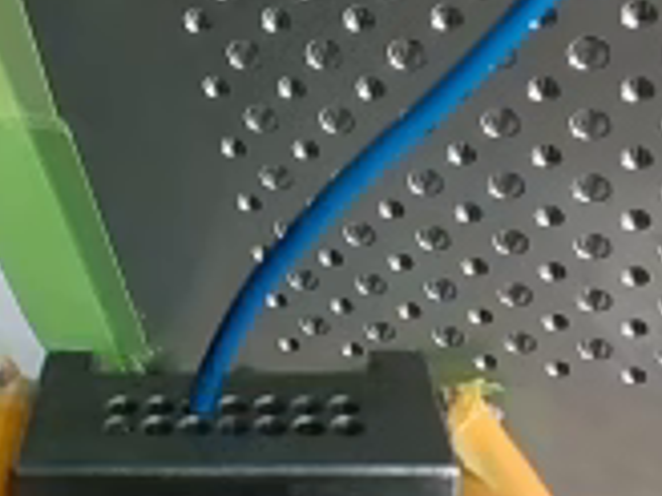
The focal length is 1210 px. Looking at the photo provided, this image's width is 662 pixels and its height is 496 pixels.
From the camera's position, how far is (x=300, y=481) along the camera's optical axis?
0.113 metres

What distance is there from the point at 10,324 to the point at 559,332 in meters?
0.185

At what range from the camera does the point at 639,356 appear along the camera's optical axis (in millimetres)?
343

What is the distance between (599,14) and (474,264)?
0.297 feet

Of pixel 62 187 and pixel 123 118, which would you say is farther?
pixel 62 187

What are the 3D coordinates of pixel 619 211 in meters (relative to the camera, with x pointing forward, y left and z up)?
(0.306, -0.070, 0.009)

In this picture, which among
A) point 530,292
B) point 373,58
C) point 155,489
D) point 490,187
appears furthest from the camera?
point 530,292

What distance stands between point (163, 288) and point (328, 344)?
2.12 inches

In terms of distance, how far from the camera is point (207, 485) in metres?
0.113

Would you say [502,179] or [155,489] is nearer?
[155,489]

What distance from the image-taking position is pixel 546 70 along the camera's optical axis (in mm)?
281

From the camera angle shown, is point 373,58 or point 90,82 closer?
point 373,58

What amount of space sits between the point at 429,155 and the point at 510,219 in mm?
28

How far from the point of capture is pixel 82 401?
0.118 meters

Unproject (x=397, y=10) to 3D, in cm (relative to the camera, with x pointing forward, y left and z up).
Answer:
(27.8, -1.5, 5.4)

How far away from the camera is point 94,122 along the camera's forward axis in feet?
1.074

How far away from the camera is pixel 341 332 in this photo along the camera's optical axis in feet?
1.202

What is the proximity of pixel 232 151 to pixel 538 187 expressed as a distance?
0.080m

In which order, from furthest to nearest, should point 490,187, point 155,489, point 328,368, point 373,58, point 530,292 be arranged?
point 328,368 > point 530,292 > point 490,187 > point 373,58 > point 155,489

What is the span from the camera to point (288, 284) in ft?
1.167

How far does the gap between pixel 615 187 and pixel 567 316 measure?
0.050 metres

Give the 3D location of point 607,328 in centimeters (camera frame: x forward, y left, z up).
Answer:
(33.7, -7.4, -2.2)

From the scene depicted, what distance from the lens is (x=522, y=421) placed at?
376 millimetres
